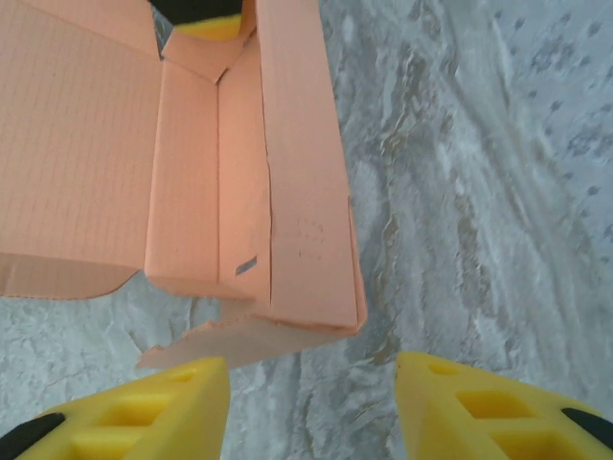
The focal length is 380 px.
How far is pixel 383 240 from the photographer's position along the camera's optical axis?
0.315 m

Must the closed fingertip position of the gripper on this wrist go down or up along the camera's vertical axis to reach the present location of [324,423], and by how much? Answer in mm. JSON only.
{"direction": "down", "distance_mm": 96}

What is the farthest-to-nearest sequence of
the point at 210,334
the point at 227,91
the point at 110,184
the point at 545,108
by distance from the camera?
the point at 545,108
the point at 227,91
the point at 110,184
the point at 210,334

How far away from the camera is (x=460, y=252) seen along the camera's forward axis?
352 mm

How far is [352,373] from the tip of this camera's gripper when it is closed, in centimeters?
19.5

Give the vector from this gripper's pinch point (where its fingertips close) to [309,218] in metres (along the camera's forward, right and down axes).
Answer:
(0.016, 0.000, -0.039)

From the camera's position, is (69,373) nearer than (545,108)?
Yes

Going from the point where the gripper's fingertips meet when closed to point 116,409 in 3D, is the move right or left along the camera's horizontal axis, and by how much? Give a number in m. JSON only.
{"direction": "left", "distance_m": 0.037}

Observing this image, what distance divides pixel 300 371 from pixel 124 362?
111 millimetres

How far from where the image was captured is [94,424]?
61 millimetres

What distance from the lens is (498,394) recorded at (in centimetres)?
7.0

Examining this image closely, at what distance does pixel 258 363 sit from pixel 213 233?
0.308 ft

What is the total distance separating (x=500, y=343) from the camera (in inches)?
13.71

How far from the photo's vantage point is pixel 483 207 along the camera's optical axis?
38.2 cm

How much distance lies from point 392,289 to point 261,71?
0.227 meters

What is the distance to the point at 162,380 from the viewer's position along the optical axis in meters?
0.076

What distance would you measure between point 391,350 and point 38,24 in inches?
11.93

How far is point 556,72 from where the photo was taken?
455mm

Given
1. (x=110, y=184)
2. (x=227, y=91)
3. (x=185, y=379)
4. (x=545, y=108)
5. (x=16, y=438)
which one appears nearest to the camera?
(x=16, y=438)

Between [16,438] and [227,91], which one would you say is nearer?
[16,438]

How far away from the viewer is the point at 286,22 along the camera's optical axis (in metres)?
0.144

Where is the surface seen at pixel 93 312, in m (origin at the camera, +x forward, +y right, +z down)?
(0.210, -0.121, 0.047)

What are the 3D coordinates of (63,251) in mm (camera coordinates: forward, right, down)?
(166, -109, 9)

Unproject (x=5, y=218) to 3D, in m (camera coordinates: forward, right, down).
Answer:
(0.157, -0.129, -0.005)

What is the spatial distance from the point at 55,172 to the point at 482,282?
347 mm

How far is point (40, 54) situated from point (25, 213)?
0.086m

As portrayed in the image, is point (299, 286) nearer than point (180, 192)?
Yes
